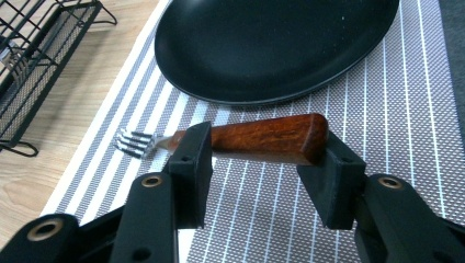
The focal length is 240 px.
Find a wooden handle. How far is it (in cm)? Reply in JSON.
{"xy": [281, 139], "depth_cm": 8.2}
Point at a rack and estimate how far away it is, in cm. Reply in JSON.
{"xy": [41, 38], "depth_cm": 30.9}
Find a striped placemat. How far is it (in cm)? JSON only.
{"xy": [386, 105], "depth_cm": 16.4}
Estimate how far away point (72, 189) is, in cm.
21.4
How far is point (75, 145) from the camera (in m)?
0.241
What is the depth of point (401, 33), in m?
0.187
